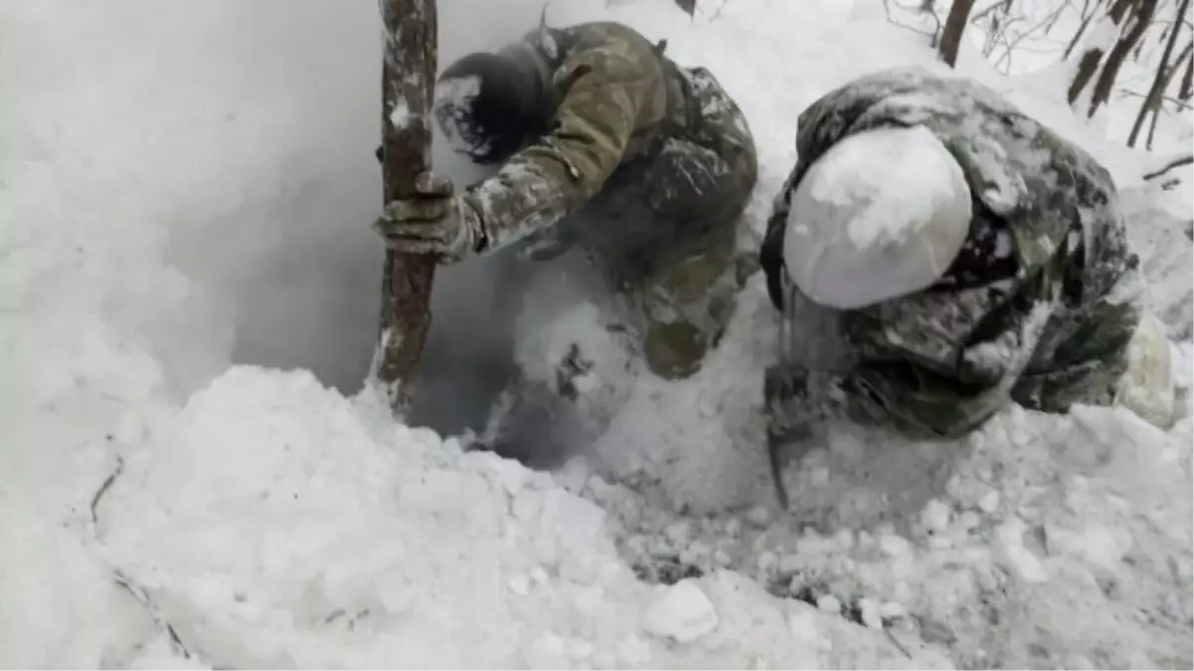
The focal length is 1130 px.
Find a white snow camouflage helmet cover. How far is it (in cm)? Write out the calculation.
Location: (876, 219)
Endpoints: (798, 285), (951, 154)
Size in pixels = √((951 − 798)² + (285 − 154)²) = 201 px
Actual size ≈ 29.9 cm
Distance = focal length × actual size / size in pixels = 1130 × 29.9 / 201 = 168.1 cm
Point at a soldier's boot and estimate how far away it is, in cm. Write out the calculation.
Location: (1150, 376)
Endpoints: (1145, 314), (1154, 425)
Size in pixels = √((1154 − 1145)² + (425 − 314)²) = 111 px
Actual size ≈ 21.1 cm
Distance = focal length × actual size / size in pixels = 1130 × 21.1 / 111 = 214.8 cm
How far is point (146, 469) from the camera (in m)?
1.52
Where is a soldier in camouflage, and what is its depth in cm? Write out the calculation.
Location: (964, 279)
Endpoints: (774, 208), (1164, 344)
Size in pixels = √((1164 − 774)² + (344 − 208)²) = 413 px
Actual size ≈ 66.4 cm
Distance = focal length × actual size / size in pixels = 1130 × 66.4 / 413 = 181.7 cm
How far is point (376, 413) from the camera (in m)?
1.80
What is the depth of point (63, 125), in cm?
170.0
